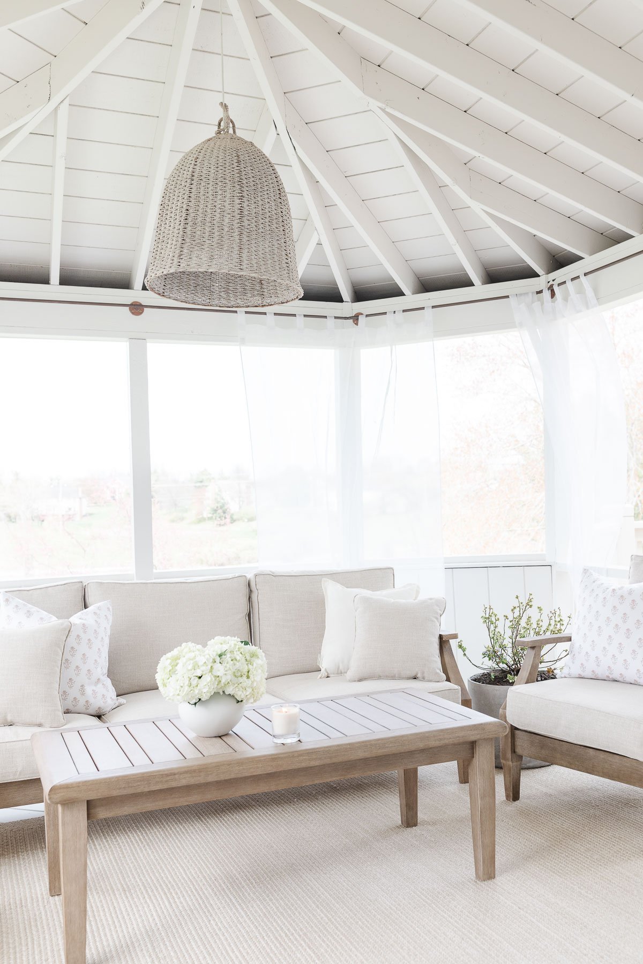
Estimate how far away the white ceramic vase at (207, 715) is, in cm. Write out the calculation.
Opposite edges: (182, 721), (245, 704)
Real span ≈ 20.1 cm
Apparent span = √((245 − 182)² + (721 − 704)²) = 65 px
Focal length ≈ 800 px
Depth = focal length × real span ÷ apparent span = 800 × 20.1 ÷ 65 = 247.4 cm
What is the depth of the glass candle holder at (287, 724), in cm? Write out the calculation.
Opposite edges: (285, 703), (285, 744)
Real span ≈ 12.2 cm
Apparent span = 744 − 703 = 41 px
Depth = focal length × real span ÷ apparent span = 800 × 12.2 ÷ 41 = 238.0 cm
